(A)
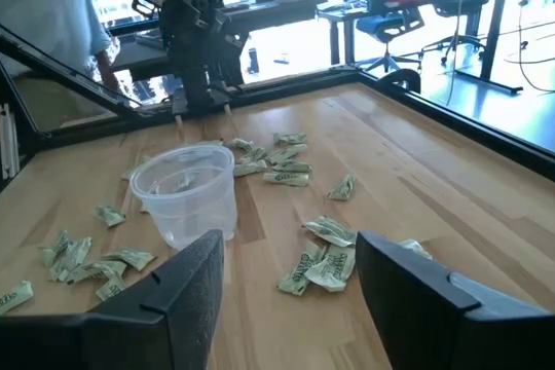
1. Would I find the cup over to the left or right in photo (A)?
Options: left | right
left
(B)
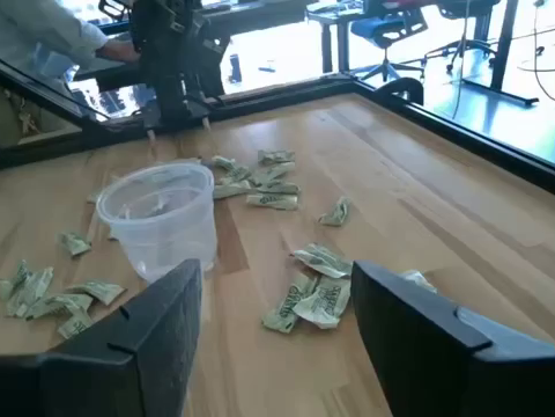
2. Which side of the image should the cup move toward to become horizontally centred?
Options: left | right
right
